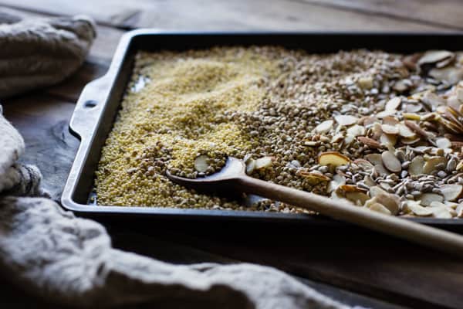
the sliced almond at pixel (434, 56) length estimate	2.3cm
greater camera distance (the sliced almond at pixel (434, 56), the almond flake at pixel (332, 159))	The sliced almond
